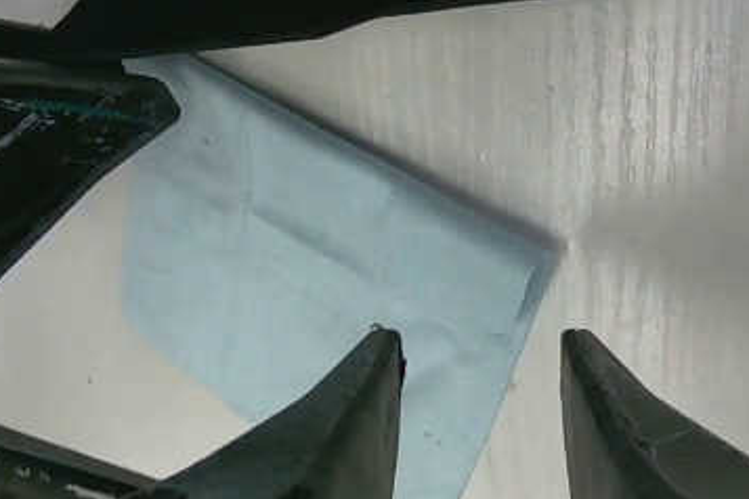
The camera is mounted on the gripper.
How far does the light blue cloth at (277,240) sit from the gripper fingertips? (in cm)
About 10.0 cm.
